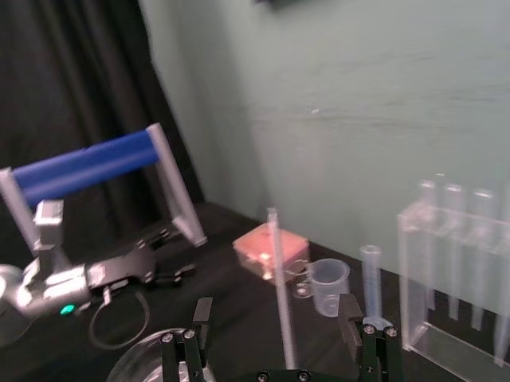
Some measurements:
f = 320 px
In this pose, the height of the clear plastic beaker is 6.7 cm.
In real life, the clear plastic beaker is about 8.3 cm long.
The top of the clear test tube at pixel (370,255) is 13.0 cm above the work surface.
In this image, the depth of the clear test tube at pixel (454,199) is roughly 27.7 cm.
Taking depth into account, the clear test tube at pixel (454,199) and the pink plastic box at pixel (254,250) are 34.6 cm apart.
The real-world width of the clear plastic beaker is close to 5.2 cm.
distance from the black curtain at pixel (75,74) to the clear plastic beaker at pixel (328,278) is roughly 101.0 cm
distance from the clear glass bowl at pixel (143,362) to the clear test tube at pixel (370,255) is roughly 27.4 cm
